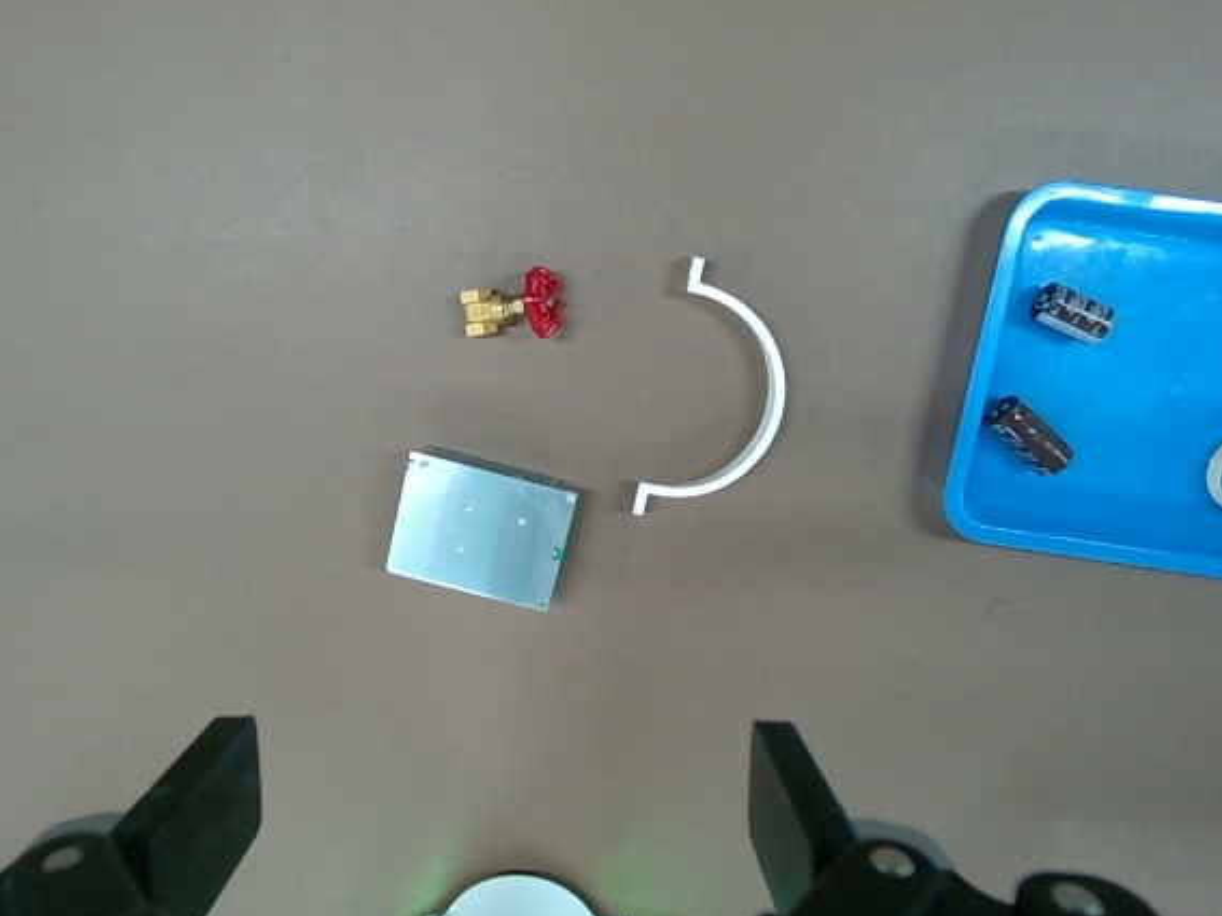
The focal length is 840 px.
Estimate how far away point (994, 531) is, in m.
0.623
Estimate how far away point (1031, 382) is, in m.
0.630
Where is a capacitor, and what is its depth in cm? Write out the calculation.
Location: (1029, 436)
Edge pixels: (991, 402), (1064, 470)
Size in the image = √((1064 - 991)² + (470 - 402)²) = 100 px
Physical size ≈ 7.1 cm
Depth = focal length · physical size / size in the image = 840 · 7.1 / 100 = 59.6 cm
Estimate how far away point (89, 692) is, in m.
0.725
